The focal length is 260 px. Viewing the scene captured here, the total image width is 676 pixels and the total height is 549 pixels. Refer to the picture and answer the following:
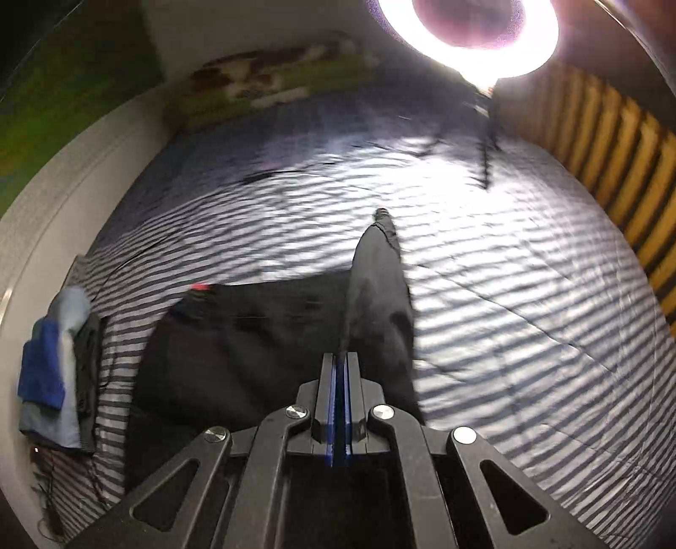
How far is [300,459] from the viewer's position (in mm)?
68

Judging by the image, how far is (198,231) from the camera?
1.342 ft

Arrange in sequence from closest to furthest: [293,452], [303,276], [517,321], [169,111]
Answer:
1. [293,452]
2. [517,321]
3. [303,276]
4. [169,111]

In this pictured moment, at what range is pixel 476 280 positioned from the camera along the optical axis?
268 millimetres

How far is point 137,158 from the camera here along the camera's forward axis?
0.723m

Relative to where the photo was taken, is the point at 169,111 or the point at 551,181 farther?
the point at 169,111

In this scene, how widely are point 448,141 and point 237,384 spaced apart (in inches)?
22.35

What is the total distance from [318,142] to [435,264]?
1.370ft

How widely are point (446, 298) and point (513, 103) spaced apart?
26.00 inches

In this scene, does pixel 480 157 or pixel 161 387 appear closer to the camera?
pixel 161 387

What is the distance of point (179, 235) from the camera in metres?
0.418

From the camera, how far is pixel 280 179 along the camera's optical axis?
0.449 metres

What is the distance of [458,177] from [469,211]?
0.297 ft

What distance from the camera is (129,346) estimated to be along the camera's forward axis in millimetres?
299

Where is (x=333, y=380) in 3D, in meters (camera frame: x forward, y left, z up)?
(0.105, 0.003, -0.038)

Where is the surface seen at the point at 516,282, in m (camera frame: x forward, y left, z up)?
(0.256, -0.208, 0.010)

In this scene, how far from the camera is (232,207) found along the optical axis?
0.427 m
